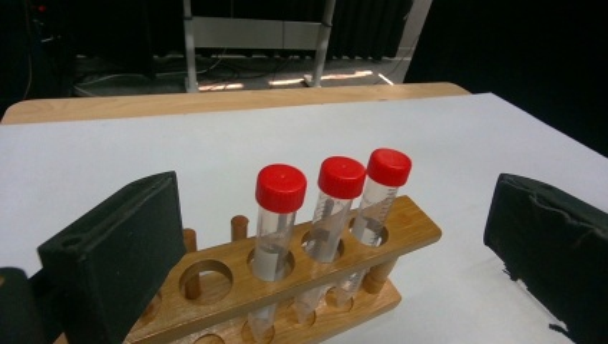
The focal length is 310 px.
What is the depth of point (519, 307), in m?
0.253
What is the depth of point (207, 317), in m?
0.127
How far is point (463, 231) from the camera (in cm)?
31.2
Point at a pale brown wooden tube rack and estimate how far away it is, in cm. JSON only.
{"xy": [205, 318], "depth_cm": 12.7}
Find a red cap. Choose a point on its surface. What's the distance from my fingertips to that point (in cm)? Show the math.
Where the fingertips would meet: pixel (330, 193), depth ≈ 11.4 cm
Red cap: pixel (281, 179), depth ≈ 12.7 cm
Forward = object depth − fingertip depth = 12.7 − 11.4 = 1.3 cm
Right of the fingertips ≈ -1.9 cm
Down from the fingertips ≈ -0.5 cm
Distance = √(forward² + right² + down²) = √(1.3² + (-1.9)² + (-0.5)²) = 2.4 cm
